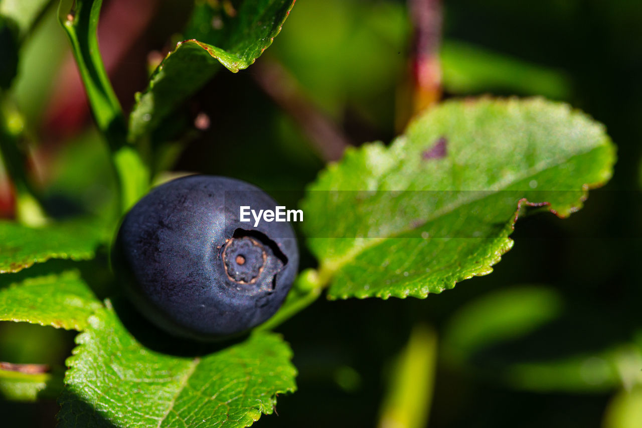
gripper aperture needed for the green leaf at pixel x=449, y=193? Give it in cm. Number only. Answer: 0.8
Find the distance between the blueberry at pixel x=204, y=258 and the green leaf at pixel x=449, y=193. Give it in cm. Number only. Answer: 1.3
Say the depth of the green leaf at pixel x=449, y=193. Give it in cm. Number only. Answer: 4.5
